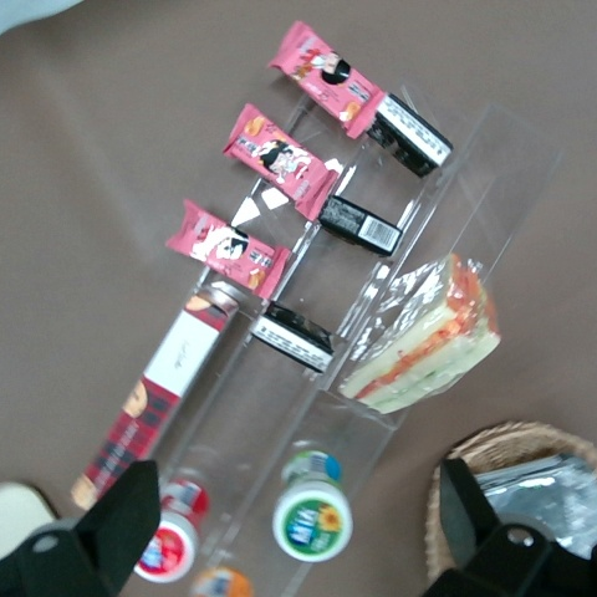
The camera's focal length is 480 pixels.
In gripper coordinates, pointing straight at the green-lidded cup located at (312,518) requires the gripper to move down.
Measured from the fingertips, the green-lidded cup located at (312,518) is 8.5 in away.
